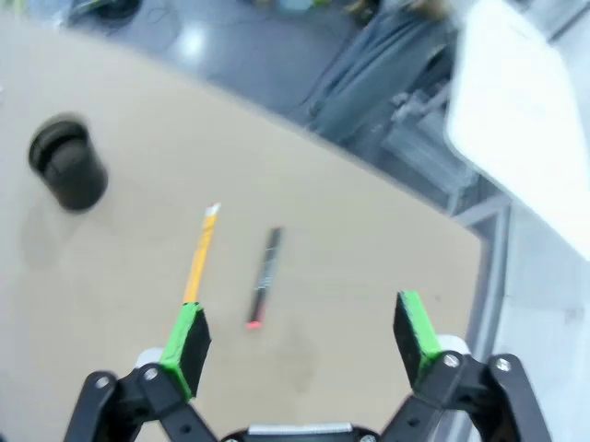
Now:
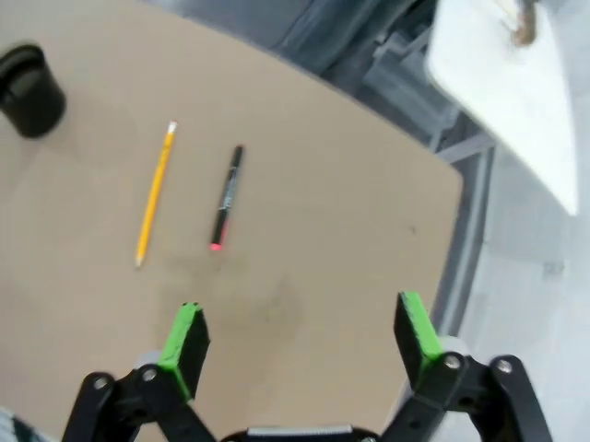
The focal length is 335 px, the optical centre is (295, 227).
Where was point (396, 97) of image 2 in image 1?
[415, 158]
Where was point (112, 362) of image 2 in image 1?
[153, 428]
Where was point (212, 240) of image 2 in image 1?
[249, 319]
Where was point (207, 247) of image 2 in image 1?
[245, 325]
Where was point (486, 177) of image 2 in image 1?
[505, 231]
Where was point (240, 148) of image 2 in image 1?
[276, 230]
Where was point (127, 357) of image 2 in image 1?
hidden
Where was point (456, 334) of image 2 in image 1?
hidden
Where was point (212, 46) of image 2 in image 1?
[246, 127]
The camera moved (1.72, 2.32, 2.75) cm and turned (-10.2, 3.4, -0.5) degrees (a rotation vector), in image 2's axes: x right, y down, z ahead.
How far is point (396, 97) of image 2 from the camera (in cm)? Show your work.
Match in image 1: (415, 158)
Lens distortion: too large to triangulate
Estimated depth ~ 161.2 cm
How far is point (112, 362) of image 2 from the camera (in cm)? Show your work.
Match in image 1: (153, 428)
Lens distortion: too large to triangulate
Estimated depth ~ 31.3 cm
